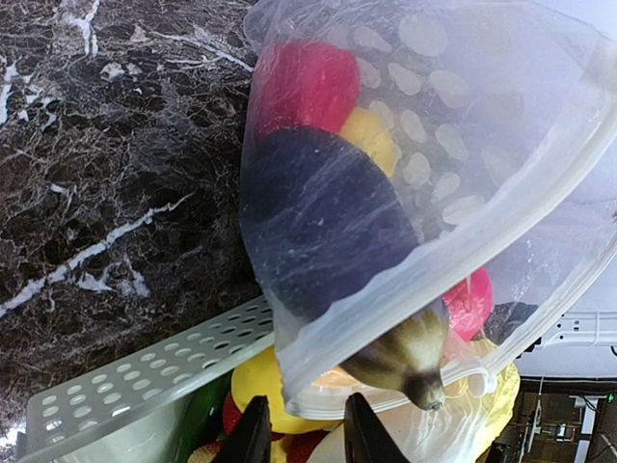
What's the distance to point 40,330 from the camera position in inches? No need to be exact.
5

What's the distance to point 76,427 from the camera position in inches? No need to be exact.
3

What's the distance to point 224,367 from the camera position in inches? No need to be exact.
5

What's the distance to point 213,173 from the camera position in inches? No need to be exact.
9

What's the distance to point 120,30 from the camera position in inches? No need to be exact.
7

What's the distance to point 56,408 from the camera position in inches? No need to be exact.
4

